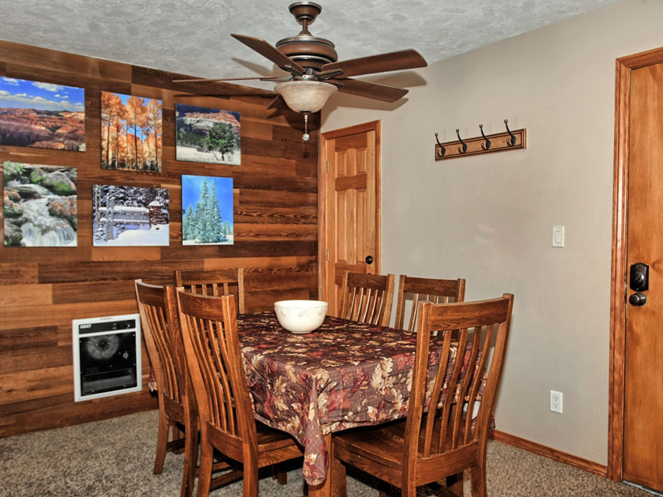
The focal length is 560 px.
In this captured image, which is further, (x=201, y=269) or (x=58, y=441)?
(x=201, y=269)

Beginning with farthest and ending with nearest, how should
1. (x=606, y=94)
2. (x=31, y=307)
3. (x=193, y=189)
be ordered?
(x=193, y=189)
(x=31, y=307)
(x=606, y=94)

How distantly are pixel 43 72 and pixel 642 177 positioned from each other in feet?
11.7

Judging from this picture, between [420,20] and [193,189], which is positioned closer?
[420,20]

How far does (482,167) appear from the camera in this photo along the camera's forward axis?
3559 millimetres

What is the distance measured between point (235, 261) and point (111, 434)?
154cm

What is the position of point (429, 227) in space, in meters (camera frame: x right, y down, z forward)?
(0.68, -0.15, 3.91)

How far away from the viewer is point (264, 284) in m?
4.64

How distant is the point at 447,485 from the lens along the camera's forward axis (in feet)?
8.28

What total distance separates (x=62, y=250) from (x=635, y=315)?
11.2 ft

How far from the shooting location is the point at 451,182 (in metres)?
3.76

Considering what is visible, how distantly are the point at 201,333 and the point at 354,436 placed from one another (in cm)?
71

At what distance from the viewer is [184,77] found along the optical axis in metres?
4.21

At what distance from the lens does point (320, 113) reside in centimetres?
493

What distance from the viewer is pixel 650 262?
9.03 feet

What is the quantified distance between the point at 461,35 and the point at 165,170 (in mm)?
2242

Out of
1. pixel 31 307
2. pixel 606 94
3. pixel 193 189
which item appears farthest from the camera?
pixel 193 189

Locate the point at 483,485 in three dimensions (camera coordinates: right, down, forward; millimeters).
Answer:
(589, 921, 2165)

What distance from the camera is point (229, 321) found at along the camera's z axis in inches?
79.4

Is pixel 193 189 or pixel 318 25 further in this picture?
pixel 193 189

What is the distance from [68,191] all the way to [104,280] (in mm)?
633

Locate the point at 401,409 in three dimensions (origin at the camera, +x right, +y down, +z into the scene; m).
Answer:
(0.27, 0.62, 2.16)

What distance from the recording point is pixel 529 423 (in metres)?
3.30
